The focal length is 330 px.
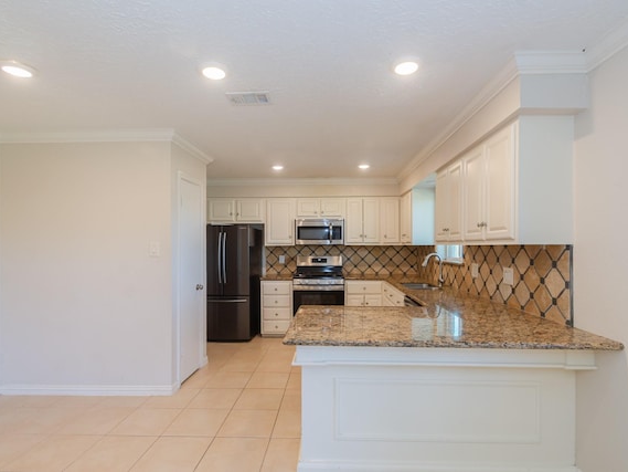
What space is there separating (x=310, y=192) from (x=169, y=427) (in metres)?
3.35

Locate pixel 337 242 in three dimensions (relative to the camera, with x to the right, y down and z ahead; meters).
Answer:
(0.33, 0.10, 4.82)

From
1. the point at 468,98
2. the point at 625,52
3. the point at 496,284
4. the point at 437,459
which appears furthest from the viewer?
the point at 496,284

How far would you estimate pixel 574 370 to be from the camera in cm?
179

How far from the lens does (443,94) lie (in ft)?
6.93

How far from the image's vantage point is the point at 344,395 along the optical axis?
6.08 feet

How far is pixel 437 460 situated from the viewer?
1.82 metres

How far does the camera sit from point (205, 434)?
2307 millimetres

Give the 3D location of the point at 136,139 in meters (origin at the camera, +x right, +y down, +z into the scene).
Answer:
(-1.53, -0.82, 2.87)

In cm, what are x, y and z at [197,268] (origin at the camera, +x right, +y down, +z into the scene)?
(-121, 33, 346)

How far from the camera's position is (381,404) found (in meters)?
1.84

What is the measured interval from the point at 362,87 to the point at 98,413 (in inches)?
120

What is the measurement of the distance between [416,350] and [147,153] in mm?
2635

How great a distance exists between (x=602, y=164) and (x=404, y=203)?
2884 mm

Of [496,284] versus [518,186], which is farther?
[496,284]

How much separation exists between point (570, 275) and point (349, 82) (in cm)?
165

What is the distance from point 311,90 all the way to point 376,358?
5.29ft

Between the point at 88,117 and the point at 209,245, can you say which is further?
the point at 209,245

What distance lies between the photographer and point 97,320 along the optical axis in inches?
114

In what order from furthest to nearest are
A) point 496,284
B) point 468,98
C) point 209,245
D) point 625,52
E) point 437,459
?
point 209,245, point 496,284, point 468,98, point 437,459, point 625,52

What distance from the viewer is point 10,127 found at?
2.73 metres

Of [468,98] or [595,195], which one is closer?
[595,195]

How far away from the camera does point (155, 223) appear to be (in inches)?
114
